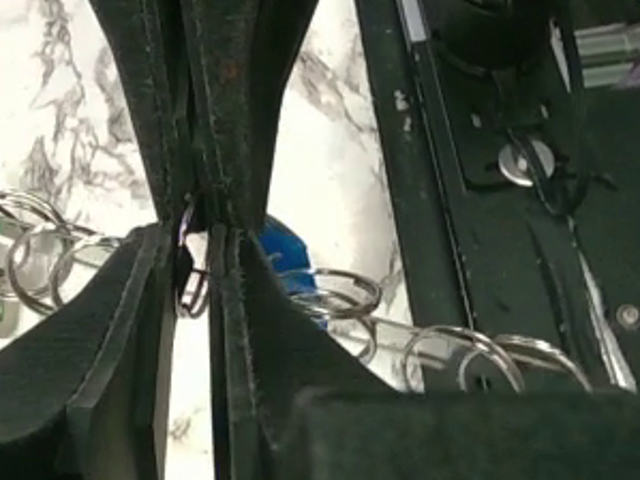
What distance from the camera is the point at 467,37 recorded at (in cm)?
48.0

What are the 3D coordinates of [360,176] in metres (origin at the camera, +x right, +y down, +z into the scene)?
(0.022, -0.037, 0.487)

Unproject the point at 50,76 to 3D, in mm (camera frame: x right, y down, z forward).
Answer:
(-176, -107, 527)

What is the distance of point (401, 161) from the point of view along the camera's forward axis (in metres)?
0.50

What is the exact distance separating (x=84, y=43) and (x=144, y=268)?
1.507 feet

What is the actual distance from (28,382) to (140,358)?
25mm

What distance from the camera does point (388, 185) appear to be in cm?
48.8

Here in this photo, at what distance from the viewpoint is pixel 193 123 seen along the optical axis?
139 millimetres

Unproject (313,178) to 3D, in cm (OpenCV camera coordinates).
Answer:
(-0.4, -3.6, 48.8)

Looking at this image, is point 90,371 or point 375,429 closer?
point 375,429

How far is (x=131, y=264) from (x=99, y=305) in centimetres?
1.8

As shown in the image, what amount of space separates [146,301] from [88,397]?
0.04 meters

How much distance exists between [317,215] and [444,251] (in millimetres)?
72

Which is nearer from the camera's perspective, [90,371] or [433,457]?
[433,457]

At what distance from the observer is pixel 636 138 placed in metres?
0.49

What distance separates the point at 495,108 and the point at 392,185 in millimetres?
77

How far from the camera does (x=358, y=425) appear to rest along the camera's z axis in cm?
3.4

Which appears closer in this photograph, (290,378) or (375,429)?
(375,429)

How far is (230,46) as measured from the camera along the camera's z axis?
0.13 meters

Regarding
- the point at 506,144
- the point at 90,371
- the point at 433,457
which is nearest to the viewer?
the point at 433,457

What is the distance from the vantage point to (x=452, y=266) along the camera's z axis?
46.5 cm

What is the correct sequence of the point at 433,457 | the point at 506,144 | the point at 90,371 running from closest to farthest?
the point at 433,457, the point at 90,371, the point at 506,144

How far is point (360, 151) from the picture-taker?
49.5 centimetres
